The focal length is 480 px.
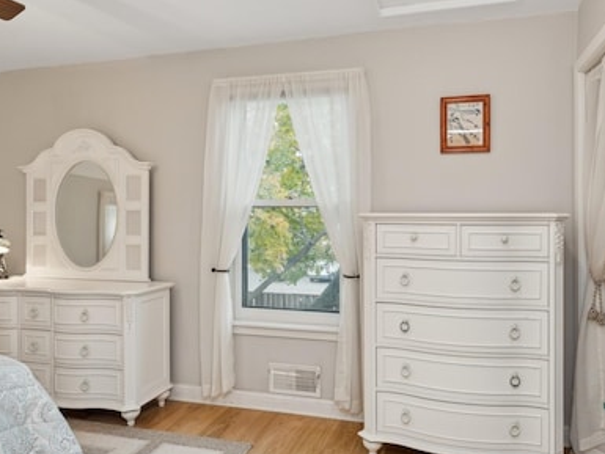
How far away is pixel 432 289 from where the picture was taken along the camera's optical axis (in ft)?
7.79

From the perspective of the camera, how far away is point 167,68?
11.4 ft

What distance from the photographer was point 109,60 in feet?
11.9

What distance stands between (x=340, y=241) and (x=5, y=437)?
1929mm

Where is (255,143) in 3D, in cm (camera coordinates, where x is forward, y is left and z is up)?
(323, 31, 56)

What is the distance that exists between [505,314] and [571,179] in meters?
0.99

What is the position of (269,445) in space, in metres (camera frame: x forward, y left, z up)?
(2.77, 0.19, -1.27)

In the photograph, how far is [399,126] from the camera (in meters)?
2.97

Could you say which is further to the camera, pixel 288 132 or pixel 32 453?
pixel 288 132

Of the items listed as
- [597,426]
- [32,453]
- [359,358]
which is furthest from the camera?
[359,358]

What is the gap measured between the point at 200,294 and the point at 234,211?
65 cm

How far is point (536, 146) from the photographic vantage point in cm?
273

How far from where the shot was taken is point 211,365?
131 inches

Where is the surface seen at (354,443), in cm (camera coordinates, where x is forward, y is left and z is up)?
(276, -31, -126)

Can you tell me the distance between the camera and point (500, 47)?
2.77 meters

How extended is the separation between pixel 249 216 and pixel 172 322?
0.97 m

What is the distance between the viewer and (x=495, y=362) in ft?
7.45

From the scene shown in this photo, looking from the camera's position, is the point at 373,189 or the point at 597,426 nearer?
the point at 597,426

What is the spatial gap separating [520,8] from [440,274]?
5.18 feet

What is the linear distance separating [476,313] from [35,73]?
366 cm

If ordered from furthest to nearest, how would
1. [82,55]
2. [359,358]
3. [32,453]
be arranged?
[82,55], [359,358], [32,453]

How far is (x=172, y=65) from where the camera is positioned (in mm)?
3459

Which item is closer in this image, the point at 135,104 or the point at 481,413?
the point at 481,413
